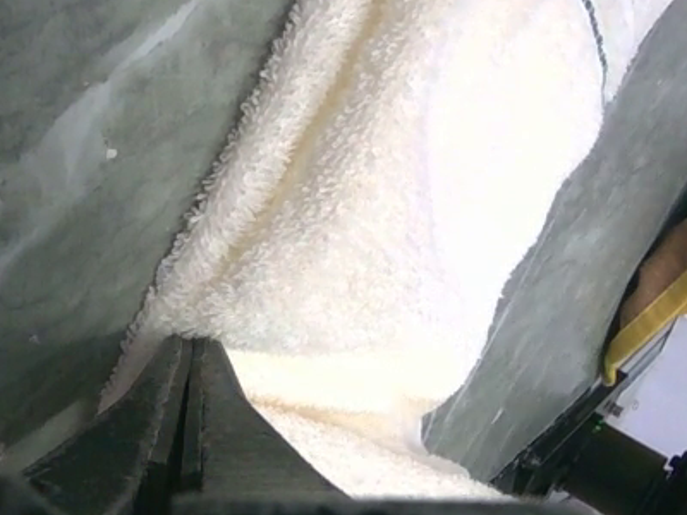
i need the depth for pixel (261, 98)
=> Roughly 0.139 m from the viewpoint.
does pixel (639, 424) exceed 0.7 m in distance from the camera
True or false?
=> true
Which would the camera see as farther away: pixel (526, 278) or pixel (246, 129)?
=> Pixel (526, 278) sits farther back.
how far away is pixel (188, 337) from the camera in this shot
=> Its depth is about 0.145 m.
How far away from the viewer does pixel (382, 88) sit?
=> Close to 0.147 m.
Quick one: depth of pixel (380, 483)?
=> It's roughly 0.192 m from the lens.
